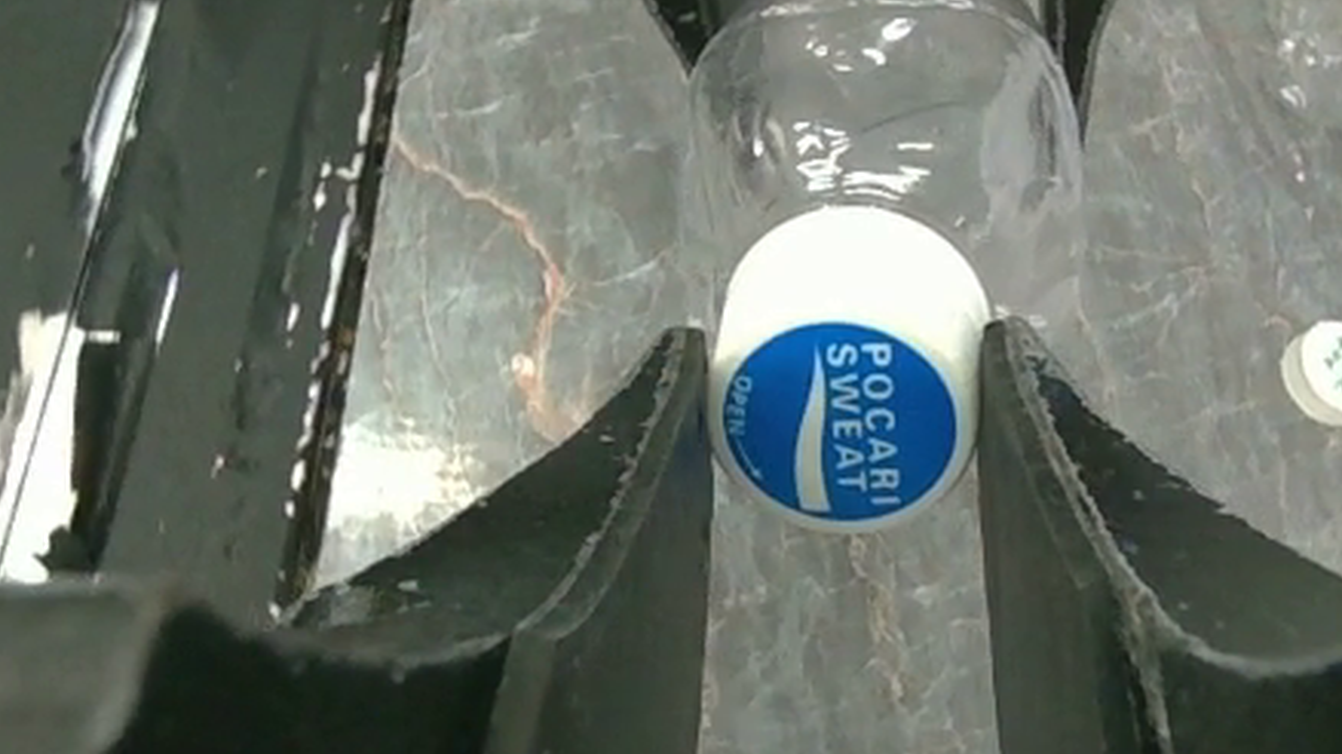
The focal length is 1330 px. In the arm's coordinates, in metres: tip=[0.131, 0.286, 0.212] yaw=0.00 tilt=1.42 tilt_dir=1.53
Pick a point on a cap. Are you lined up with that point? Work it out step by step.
Cap: pixel (850, 384)
Where the gripper would land, going straight down: (849, 343)
Error right in the image ≈ -0.006 m
Error up in the image ≈ -0.015 m
Image right, in the arm's axes = (cos(yaw), sin(yaw)) = (cos(0.00), sin(0.00)) = (1.000, 0.000)
Image up, in the arm's axes = (-sin(yaw), cos(yaw)) = (0.000, 1.000)
Move = error right × image right + error up × image up = -0.006 × (1.000, 0.000) + (-0.015) × (0.000, 1.000) = (-0.006, -0.015) m
Goal = tip + move = (0.131, 0.286) + (-0.006, -0.015) = (0.125, 0.271) m
Length of the move = √((-0.006)² + (-0.015)²) = 0.016 m
Lined up (within 0.02 m)? 0.016 < 0.02, so yes
